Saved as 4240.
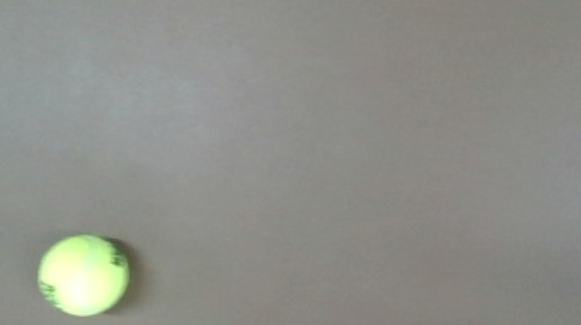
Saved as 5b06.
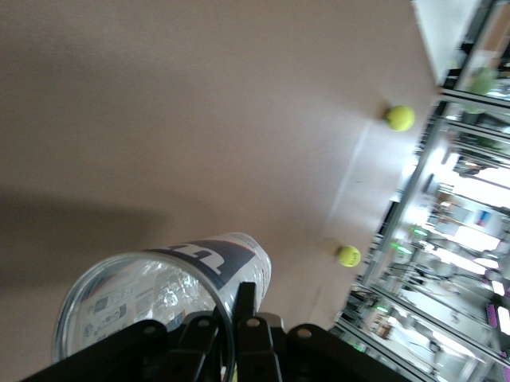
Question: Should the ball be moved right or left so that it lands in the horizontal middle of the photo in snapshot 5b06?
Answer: left

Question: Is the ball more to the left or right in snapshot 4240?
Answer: left

